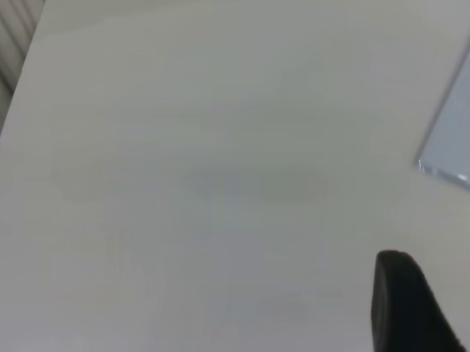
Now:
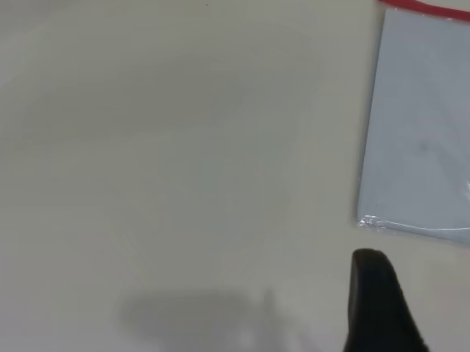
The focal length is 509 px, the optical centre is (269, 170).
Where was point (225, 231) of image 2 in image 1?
[314, 146]
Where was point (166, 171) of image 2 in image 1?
[283, 98]
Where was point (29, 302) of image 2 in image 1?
[170, 152]
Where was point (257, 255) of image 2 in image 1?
[334, 168]
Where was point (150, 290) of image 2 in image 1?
[251, 168]
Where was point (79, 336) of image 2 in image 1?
[196, 181]
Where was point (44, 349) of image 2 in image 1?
[171, 182]
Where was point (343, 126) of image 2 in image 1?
[423, 101]
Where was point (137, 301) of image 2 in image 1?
[241, 172]
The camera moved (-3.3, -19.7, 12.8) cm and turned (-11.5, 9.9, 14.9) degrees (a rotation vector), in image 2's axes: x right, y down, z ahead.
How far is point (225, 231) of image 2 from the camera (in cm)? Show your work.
Match in image 1: (314, 146)
Lens distortion: small
Corrected for the turn = (314, 146) rotated by (11.5, -9.9, -14.9) degrees = (205, 42)
Parallax in y = 42 - 231 = -189 px
Pixels from centre = 42 - 170 = -128 px
Depth = (focal length · move down - pixels from centre · move ahead) / parallax = (509 · (-19.7) - (-128) · 12.8) / (-189) = (-10027.3 - (-1638.4)) / (-189) = -8388.9 / (-189) = 44.4 cm
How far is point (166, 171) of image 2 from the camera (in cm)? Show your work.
Match in image 1: (283, 98)
Lens distortion: small
Corrected for the turn = (283, 98) rotated by (11.5, -9.9, -14.9) degrees = (159, -1)
Parallax in y = -1 - 171 = -172 px
Pixels from centre = -1 - 170 = -171 px
Depth = (focal length · move down - pixels from centre · move ahead) / parallax = (509 · (-19.7) - (-171) · 12.8) / (-172) = (-10027.3 - (-2188.8)) / (-172) = -7838.5 / (-172) = 45.6 cm
